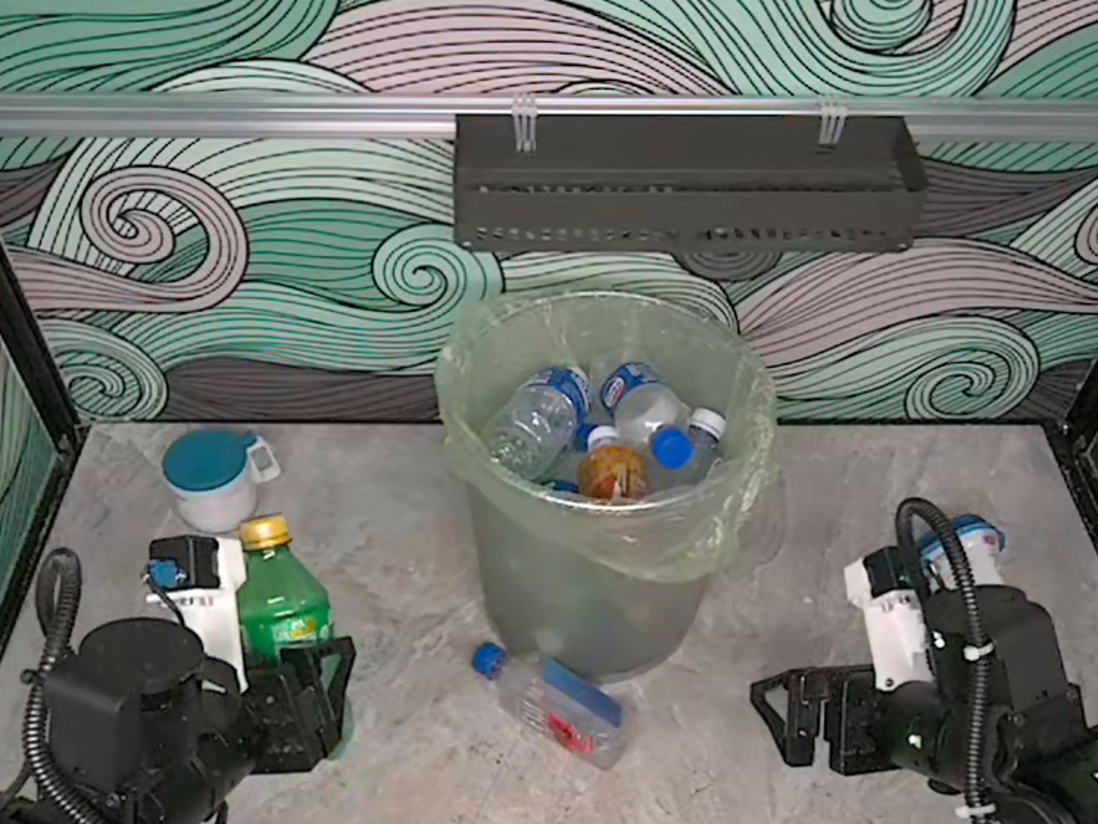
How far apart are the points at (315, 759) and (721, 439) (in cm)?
48.2
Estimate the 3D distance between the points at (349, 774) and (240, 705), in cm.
38.0
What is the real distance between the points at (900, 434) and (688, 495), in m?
0.552
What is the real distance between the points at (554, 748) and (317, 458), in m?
0.455
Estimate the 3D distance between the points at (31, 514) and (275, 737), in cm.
74.0
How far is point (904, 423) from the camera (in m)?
1.257
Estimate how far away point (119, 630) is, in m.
0.518
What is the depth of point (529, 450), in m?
0.885
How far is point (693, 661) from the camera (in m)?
1.040
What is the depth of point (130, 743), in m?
0.490
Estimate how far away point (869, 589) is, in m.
0.715
